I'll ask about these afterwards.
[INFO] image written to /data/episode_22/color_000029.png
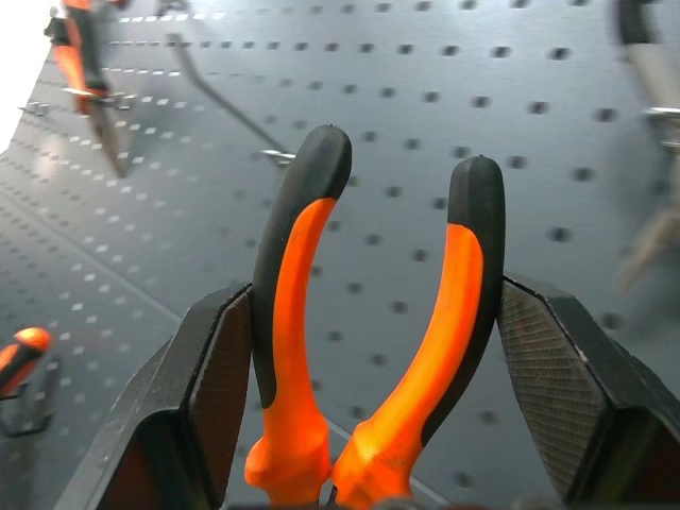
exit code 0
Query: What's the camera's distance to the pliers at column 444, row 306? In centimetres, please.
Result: 8.8
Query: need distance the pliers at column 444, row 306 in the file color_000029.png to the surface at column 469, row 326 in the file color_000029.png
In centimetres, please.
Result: 0.6
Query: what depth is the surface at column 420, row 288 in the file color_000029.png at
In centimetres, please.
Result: 17.1
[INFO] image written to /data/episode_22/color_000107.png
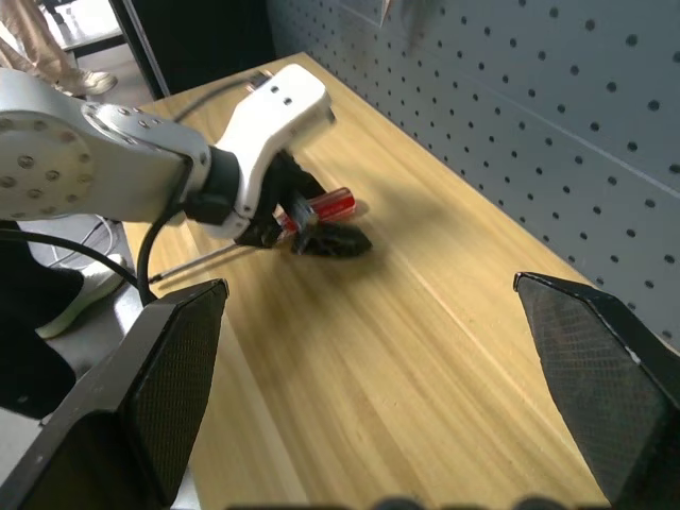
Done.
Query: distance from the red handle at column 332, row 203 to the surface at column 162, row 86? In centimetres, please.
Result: 49.4
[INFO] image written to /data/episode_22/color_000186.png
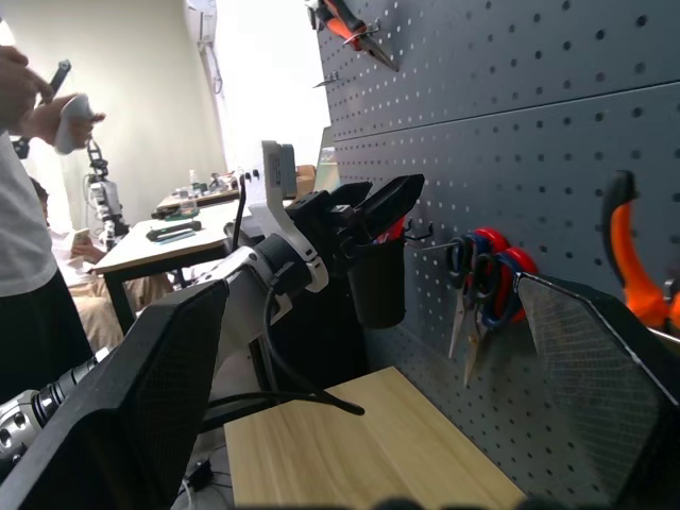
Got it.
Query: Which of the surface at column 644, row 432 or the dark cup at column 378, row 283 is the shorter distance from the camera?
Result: surface at column 644, row 432
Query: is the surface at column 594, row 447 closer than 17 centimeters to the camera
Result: Yes.
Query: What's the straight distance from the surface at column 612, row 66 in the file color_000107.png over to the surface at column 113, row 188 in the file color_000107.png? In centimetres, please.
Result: 27.1
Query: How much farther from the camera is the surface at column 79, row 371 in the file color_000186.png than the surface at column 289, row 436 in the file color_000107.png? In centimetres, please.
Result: 11.3
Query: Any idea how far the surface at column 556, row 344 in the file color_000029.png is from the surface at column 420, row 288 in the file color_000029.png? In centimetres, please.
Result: 9.9
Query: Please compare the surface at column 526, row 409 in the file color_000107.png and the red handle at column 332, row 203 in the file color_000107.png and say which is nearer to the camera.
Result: surface at column 526, row 409 in the file color_000107.png
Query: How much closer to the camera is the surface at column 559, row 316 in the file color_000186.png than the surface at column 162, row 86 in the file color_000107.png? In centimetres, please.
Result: 59.6
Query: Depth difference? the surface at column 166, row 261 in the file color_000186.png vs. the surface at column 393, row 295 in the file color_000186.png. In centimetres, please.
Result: 75.9
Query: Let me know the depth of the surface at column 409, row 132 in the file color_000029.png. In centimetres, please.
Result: 19.3
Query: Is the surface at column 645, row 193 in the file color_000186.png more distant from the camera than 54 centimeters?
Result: No.
